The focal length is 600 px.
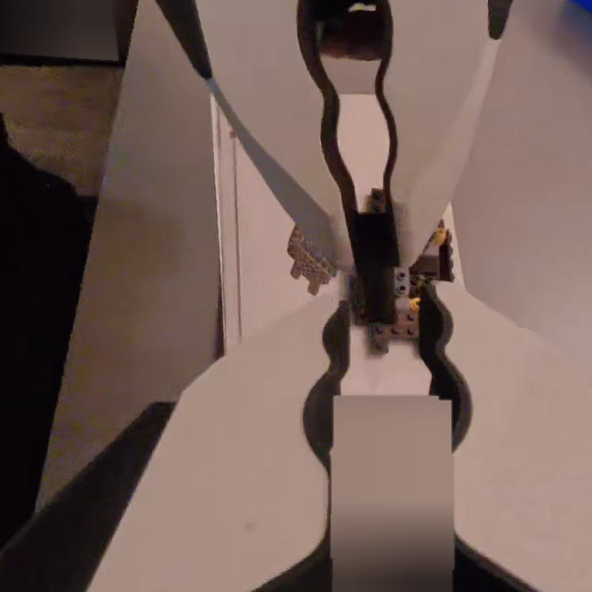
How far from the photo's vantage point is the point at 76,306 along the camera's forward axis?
32.5 centimetres

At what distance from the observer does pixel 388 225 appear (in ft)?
0.492

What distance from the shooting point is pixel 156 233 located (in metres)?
0.327

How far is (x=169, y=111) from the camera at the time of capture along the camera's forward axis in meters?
0.358

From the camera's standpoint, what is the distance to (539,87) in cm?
38.0

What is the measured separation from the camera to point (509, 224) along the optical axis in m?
0.337

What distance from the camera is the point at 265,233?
32.8 cm

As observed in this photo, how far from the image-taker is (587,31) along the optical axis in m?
0.401

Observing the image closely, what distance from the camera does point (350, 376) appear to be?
0.296 m
